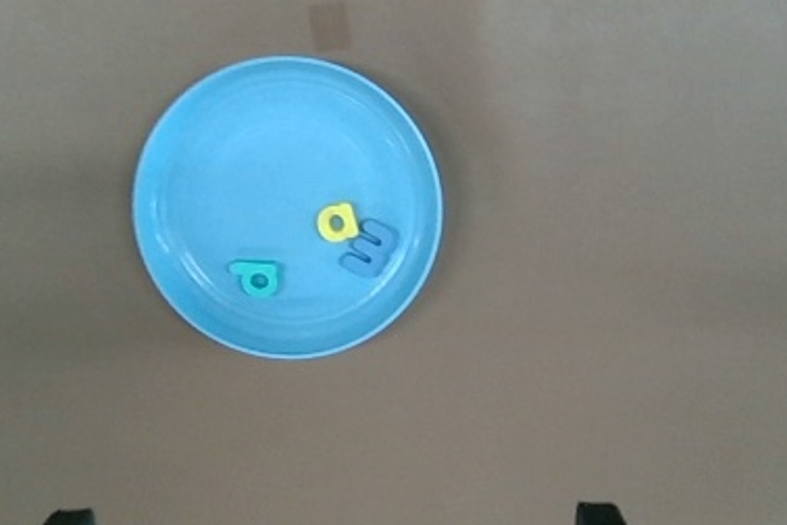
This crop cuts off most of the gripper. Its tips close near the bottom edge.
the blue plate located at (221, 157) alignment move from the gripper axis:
10.2 cm left, 6.8 cm up
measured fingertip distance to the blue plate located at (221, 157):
39.4 cm
